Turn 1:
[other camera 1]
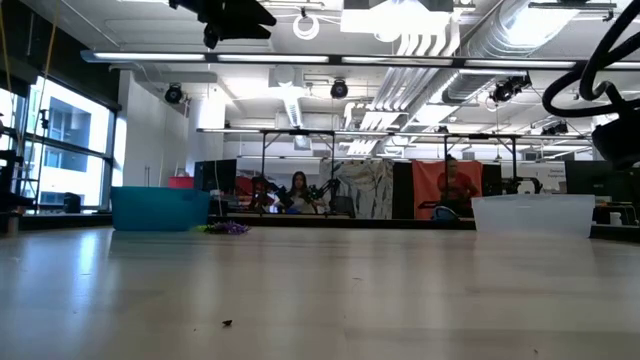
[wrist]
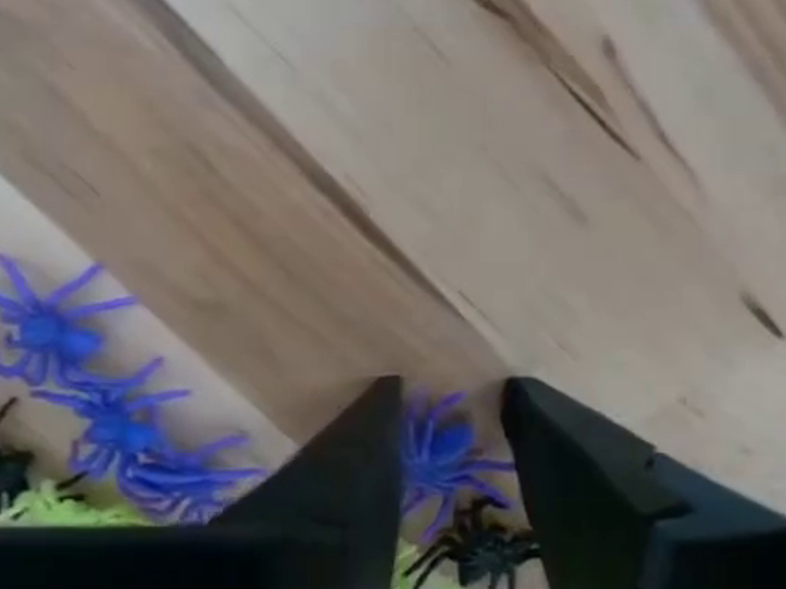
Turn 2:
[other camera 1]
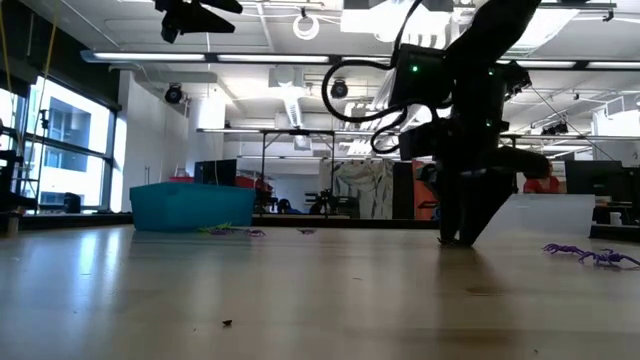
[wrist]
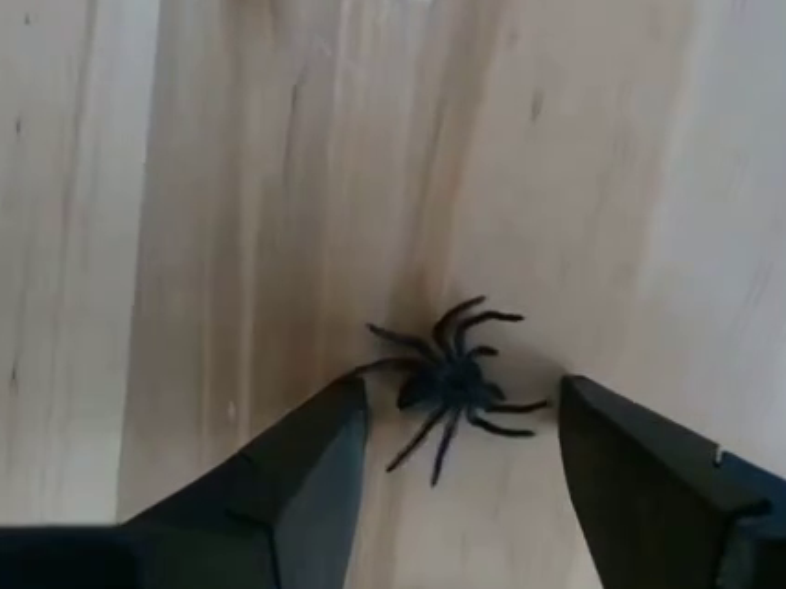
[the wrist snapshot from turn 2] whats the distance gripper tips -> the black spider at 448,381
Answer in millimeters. 6
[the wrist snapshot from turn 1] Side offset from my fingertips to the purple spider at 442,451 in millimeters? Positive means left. +5
